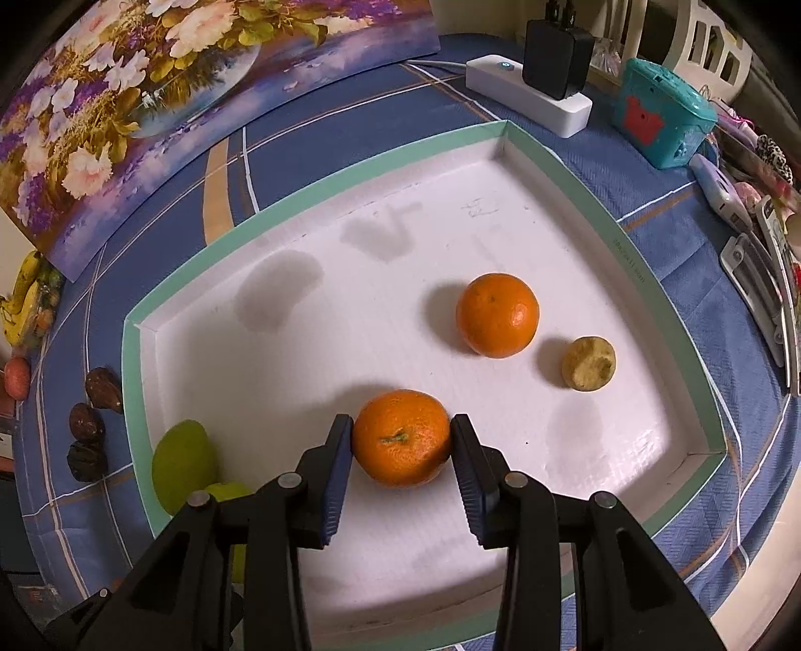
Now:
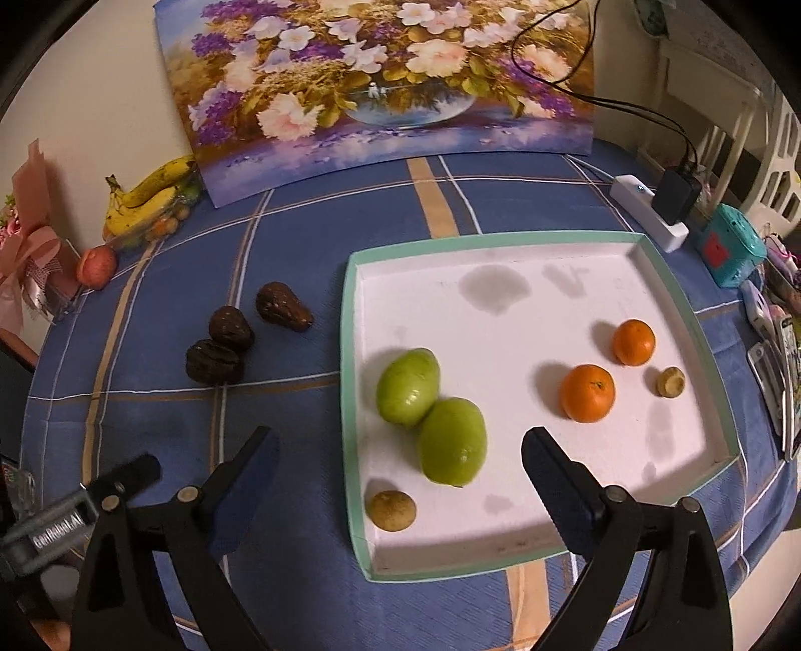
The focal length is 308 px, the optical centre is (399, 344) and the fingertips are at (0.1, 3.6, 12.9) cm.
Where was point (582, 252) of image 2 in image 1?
[409, 179]
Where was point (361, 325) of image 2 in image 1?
[157, 393]
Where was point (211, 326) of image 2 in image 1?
[72, 429]
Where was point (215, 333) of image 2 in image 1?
[76, 434]
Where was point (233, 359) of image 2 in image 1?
[92, 457]
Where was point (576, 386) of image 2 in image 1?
[363, 448]
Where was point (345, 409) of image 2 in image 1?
[145, 502]
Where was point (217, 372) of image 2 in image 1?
[88, 472]
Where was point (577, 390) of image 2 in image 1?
[366, 454]
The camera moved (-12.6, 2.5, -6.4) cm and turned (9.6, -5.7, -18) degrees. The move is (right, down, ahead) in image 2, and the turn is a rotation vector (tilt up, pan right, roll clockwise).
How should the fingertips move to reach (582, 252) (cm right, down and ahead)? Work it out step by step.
Match in image 1: (409, 179)
Lens distortion: too large to triangulate
Depth ≈ 24.6 cm
Right of the camera ≈ 17.5 cm
Down from the camera ≈ -8.8 cm
Offset = (right, down, depth) − fingertips = (17.5, -8.8, 24.6) − (0.1, 3.6, 12.9) = (17.4, -12.4, 11.7) cm
Would the fingertips close on that exact spot? no
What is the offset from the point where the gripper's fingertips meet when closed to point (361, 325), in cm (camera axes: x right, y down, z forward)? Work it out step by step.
Match in image 1: (157, 393)
Lens distortion: too large to triangulate
Depth ≈ 23.4 cm
Right of the camera = (x − centre x) × depth ÷ focal length = (361 − 399) × 23.4 ÷ 308 = -2.9 cm
Down from the camera = (y − centre y) × depth ÷ focal length = (325 − 344) × 23.4 ÷ 308 = -1.4 cm
Offset = (right, down, depth) − fingertips = (-2.9, -1.4, 23.4) − (0.1, 3.6, 12.9) = (-3.0, -5.0, 10.5) cm
Would the fingertips close on that exact spot? no
